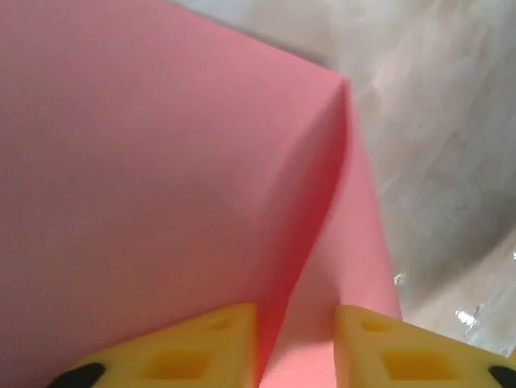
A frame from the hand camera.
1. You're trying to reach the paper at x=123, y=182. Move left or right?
left
